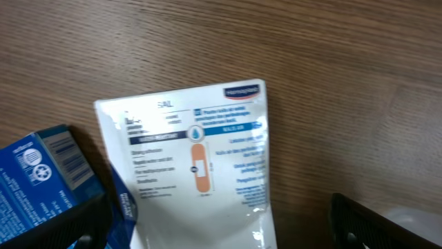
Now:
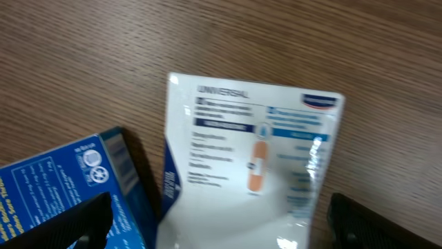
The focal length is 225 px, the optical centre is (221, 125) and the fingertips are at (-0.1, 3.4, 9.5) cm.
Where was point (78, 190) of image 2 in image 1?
[23, 191]
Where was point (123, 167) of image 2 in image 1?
[70, 163]
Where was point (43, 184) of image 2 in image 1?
out of view
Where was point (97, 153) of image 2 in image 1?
[37, 151]
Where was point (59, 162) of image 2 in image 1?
[0, 165]
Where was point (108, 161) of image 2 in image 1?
[49, 158]
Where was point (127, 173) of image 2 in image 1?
[76, 168]
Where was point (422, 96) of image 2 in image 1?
[361, 56]
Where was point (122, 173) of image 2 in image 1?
[69, 169]
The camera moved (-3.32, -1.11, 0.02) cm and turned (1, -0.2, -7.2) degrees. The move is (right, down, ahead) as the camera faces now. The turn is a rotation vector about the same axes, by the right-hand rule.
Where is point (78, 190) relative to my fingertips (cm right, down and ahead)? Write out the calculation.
Match in image 1: (23, 191)
Lens distortion: small
With the camera's turn undone = (23, 191) rotated by (-1, 0.2, 7.2) degrees = (17, 170)
Disparity in x = 17 - 78 = -61 px
Pixels from centre = 17 - 221 = -204 px
Depth = (focal length * move right - pixels from centre * move ahead) / disparity = (225 * (-3.32) - (-204) * 0.02) / (-61) = (-747 - (-4.08)) / (-61) = -742.92 / (-61) = 12.2 cm
Right of the camera ~ -7.9 cm
Down from the camera ~ 3.6 cm
Offset = (right, down, depth) - fingertips = (-7.9, 3.6, 12.2) - (-0.1, 3.4, 9.5) = (-7.8, 0.2, 2.7) cm
Would closing now pinch that exact spot? no
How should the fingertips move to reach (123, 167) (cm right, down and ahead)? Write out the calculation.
Match in image 1: (70, 163)
Lens distortion: small
With the camera's turn undone = (70, 163) rotated by (-1, 0.2, 7.2) degrees = (67, 148)
Disparity in x = 67 - 123 = -56 px
Pixels from centre = 67 - 221 = -154 px
Depth = (focal length * move right - pixels from centre * move ahead) / disparity = (225 * (-3.32) - (-154) * 0.02) / (-56) = (-747 - (-3.08)) / (-56) = -743.92 / (-56) = 13.3 cm
Right of the camera = (x - centre x) * depth / focal length = (123 - 221) * 13.3 / 225 = -5.8 cm
Down from the camera = (y - centre y) * depth / focal length = (167 - 125) * 13.3 / 225 = 2.5 cm
Offset = (right, down, depth) - fingertips = (-5.8, 2.5, 13.3) - (-0.1, 3.4, 9.5) = (-5.7, -0.9, 3.8) cm
Would closing now pinch that exact spot? no
